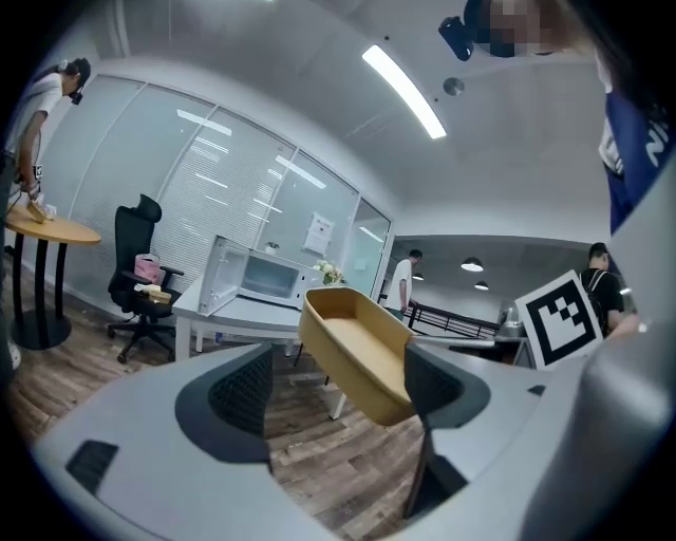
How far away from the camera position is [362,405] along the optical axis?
0.374 feet

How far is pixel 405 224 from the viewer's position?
2901 millimetres

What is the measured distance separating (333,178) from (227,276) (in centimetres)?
201.2

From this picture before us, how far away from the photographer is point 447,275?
15.430 feet

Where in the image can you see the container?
[358, 352]

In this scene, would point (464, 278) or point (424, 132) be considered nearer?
point (424, 132)

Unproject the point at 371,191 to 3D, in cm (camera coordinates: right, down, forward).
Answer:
(52.4, -129.6, 246.4)

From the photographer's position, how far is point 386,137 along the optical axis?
7.992ft

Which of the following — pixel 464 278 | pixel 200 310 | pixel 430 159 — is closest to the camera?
pixel 200 310

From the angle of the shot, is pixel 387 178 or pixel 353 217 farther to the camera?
pixel 387 178

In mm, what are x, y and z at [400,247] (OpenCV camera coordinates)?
(1749, -631, 4370)

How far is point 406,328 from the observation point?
195mm

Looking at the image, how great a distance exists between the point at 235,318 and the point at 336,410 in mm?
1005

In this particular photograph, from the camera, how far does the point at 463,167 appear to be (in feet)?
7.169

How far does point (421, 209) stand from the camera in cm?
270.3

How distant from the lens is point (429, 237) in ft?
8.468

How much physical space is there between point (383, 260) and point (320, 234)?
1.389 meters

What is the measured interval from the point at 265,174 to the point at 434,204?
107.81 inches
